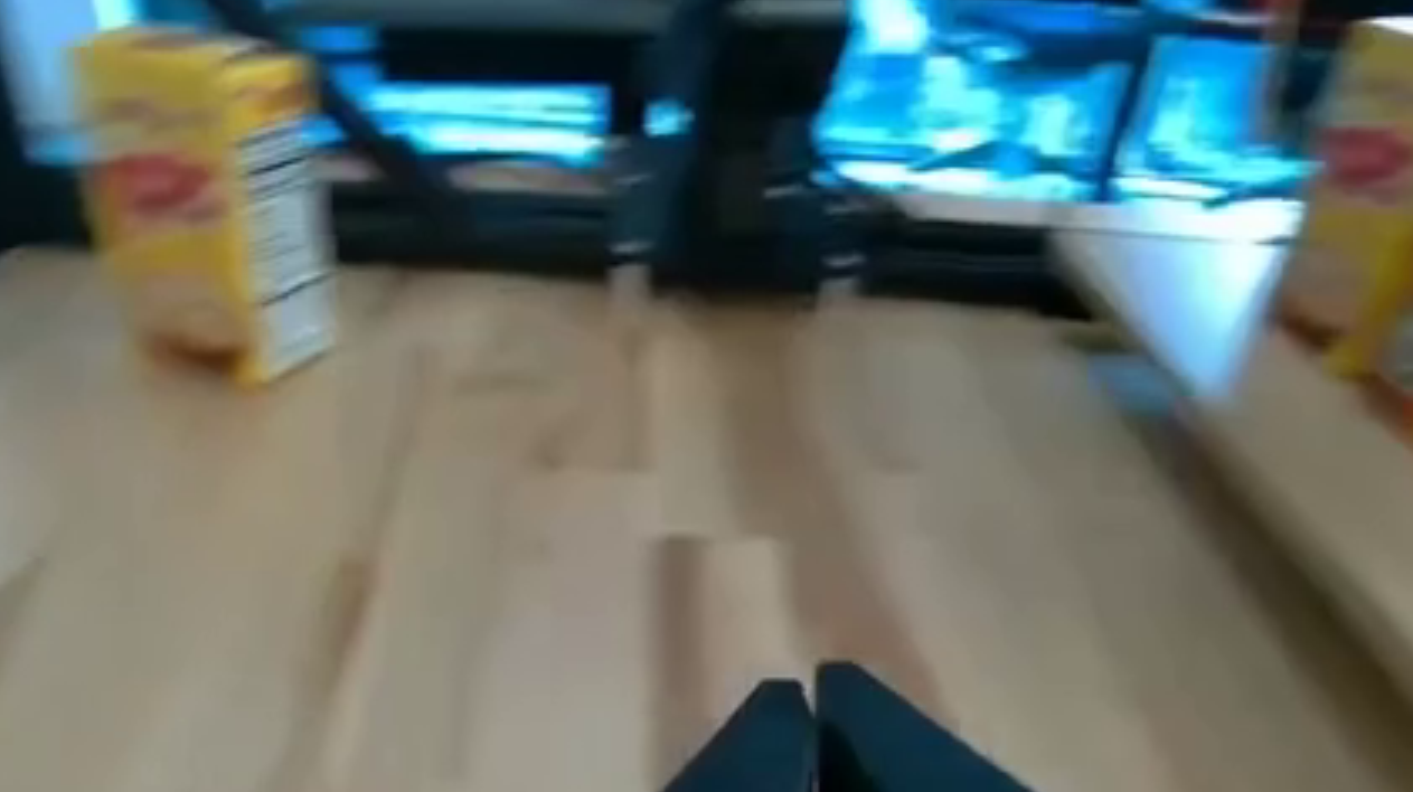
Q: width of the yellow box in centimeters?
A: 9.3
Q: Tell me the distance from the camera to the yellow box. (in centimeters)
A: 40.0
